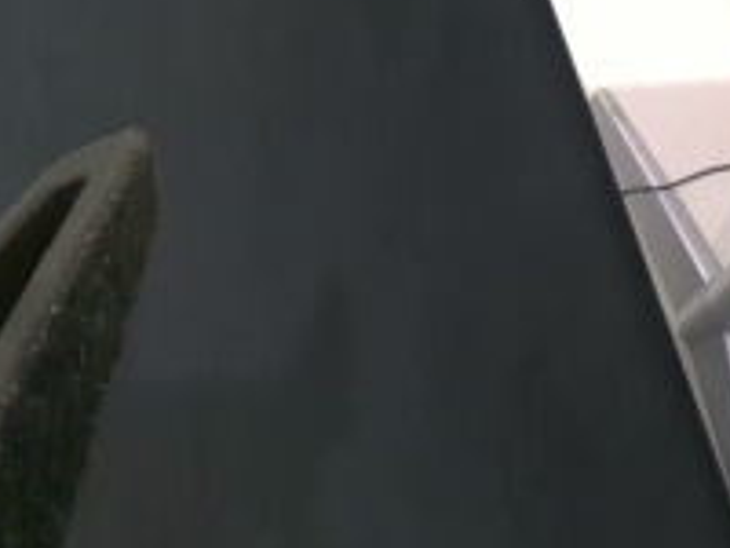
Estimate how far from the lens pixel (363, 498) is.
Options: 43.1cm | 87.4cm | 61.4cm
43.1cm
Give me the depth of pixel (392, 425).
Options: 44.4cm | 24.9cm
44.4cm
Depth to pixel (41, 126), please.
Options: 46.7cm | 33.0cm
46.7cm
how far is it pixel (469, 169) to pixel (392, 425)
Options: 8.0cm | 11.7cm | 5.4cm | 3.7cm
11.7cm
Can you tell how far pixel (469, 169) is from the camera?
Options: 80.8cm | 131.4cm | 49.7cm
49.7cm
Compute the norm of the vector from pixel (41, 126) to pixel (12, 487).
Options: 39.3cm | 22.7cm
39.3cm
